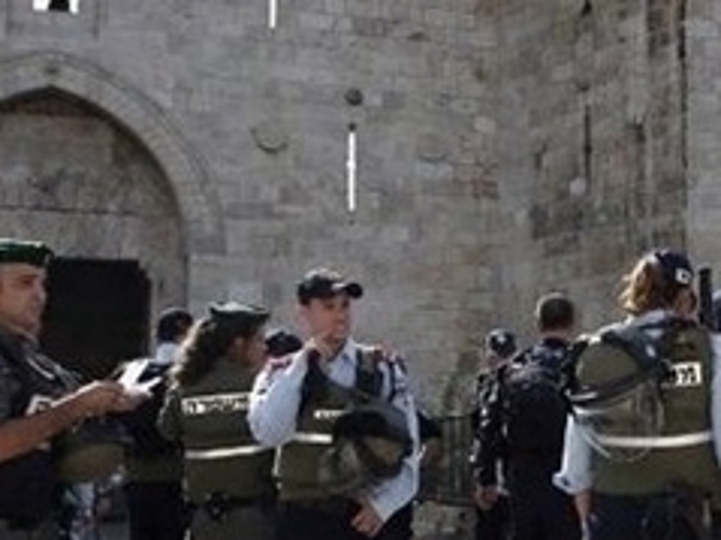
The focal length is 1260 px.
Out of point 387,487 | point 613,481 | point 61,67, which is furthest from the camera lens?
point 61,67

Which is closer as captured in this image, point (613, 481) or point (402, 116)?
point (613, 481)

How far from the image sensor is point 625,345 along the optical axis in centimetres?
360

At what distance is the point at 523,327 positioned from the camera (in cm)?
1549

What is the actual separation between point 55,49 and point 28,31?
1.14ft

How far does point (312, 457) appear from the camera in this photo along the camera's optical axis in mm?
4247

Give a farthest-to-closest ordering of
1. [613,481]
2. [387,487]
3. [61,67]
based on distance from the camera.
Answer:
1. [61,67]
2. [387,487]
3. [613,481]

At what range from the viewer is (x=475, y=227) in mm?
16231

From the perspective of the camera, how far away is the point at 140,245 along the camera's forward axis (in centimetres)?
1596

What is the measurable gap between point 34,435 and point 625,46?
1140 cm

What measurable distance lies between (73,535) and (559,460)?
2.61m

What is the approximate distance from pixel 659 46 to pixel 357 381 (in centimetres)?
1016

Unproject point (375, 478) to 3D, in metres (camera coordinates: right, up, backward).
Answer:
(0.05, -0.70, -4.22)

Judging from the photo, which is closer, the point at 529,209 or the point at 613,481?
the point at 613,481

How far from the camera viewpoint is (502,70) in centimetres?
1643

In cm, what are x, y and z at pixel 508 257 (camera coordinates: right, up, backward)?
(187, 16, -1593)

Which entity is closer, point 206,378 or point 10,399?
point 10,399

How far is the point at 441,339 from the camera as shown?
52.2 feet

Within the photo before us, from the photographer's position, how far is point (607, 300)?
45.3 feet

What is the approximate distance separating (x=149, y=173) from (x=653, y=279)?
12.8m

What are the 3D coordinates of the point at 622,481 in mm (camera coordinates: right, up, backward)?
(756, -611, -3557)

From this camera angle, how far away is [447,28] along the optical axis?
16.5 meters

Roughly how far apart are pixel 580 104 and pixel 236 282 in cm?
461
